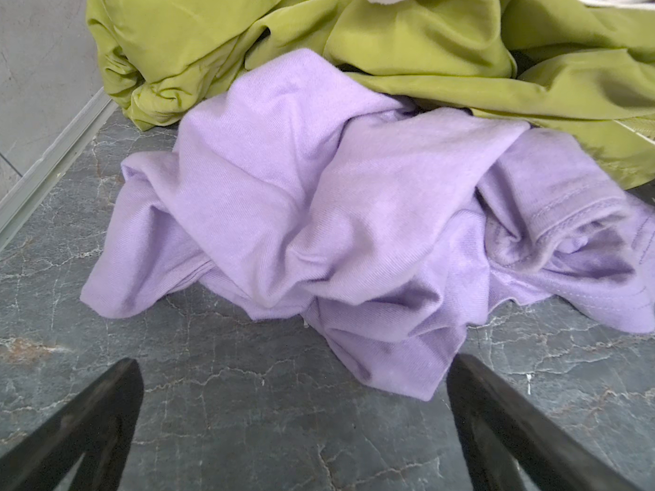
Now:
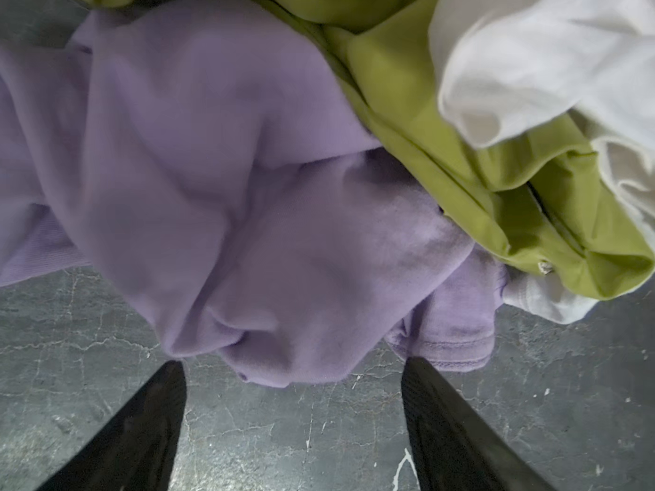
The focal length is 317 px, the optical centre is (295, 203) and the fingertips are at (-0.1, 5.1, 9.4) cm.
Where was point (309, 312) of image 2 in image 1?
[372, 196]
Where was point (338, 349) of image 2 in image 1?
[415, 216]
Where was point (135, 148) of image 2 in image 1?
[211, 157]
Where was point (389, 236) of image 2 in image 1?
[422, 132]
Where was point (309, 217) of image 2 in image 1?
[347, 150]
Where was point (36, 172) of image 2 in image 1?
[153, 189]
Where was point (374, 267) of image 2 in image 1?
[416, 148]
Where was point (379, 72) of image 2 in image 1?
[352, 41]
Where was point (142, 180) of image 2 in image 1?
[221, 171]
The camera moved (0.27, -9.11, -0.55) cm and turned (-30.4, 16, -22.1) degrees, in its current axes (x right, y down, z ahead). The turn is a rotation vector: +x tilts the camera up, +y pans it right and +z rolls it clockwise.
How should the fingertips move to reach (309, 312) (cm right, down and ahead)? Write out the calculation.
In image 1: (372, 196)
Lens distortion: small
With the camera's turn undone = (372, 196) rotated by (30.4, -16, 22.1) degrees = (319, 32)
Parallax in y = 32 - 312 = -280 px
Pixels from centre = 32 - 203 = -171 px
Depth = (focal length * move down - pixels from centre * move ahead) / parallax = (317 * (-9.11) - (-171) * (-0.55)) / (-280) = (-2887.87 - 94.05) / (-280) = -2981.92 / (-280) = 10.6 cm
Right of the camera: about 0.5 cm
Down from the camera: about 3.4 cm
From the fingertips = (right, down, depth) - fingertips = (0.5, 3.4, 10.6) - (-0.1, 5.1, 9.4) = (0.6, -1.7, 1.2) cm
Between the fingers? no
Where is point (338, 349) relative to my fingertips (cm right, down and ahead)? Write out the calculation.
In image 1: (415, 216)
Lens distortion: small
With the camera's turn undone = (415, 216) rotated by (30.4, -16, 22.1) degrees = (347, 74)
Parallax in y = 74 - 349 = -275 px
Pixels from centre = 74 - 203 = -129 px
Depth = (focal length * move down - pixels from centre * move ahead) / parallax = (317 * (-9.11) - (-129) * (-0.55)) / (-275) = (-2887.87 - 70.95) / (-275) = -2958.82 / (-275) = 10.8 cm
Right of the camera: about 1.5 cm
Down from the camera: about 4.6 cm
From the fingertips = (right, down, depth) - fingertips = (1.5, 4.6, 10.8) - (-0.1, 5.1, 9.4) = (1.6, -0.5, 1.4) cm
Between the fingers? maybe
